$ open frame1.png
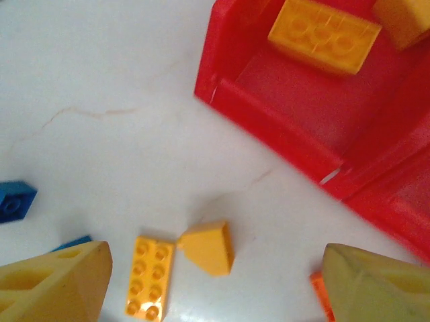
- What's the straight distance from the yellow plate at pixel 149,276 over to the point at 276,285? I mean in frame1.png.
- I'd say 3.9 in.
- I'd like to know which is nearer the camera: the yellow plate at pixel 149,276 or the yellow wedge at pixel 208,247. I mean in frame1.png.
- It looks like the yellow wedge is nearer.
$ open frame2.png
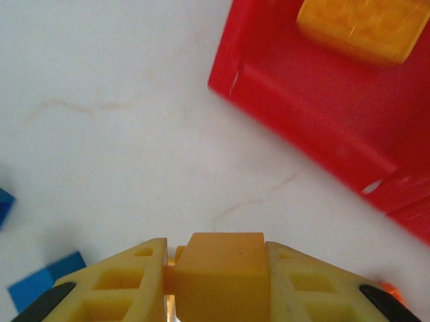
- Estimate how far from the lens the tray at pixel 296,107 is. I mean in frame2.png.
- Its depth is about 5.1 in.
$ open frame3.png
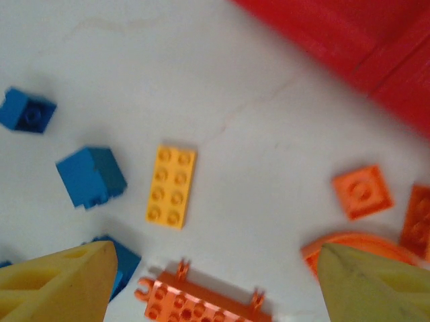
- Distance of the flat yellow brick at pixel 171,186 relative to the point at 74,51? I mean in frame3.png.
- 6.0 in or so.
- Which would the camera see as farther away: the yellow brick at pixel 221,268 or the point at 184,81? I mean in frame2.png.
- It's the point at 184,81.
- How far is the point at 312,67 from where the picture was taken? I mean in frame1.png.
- Roughly 7.5 in from the viewpoint.
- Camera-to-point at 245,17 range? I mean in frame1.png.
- The depth is 6.0 in.
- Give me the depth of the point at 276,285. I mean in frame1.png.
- Roughly 7.8 in from the viewpoint.
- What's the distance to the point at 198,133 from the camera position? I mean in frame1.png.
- Maybe 8.4 in.
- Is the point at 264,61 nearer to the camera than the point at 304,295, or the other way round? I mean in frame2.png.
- The point at 304,295 is the nearer one.
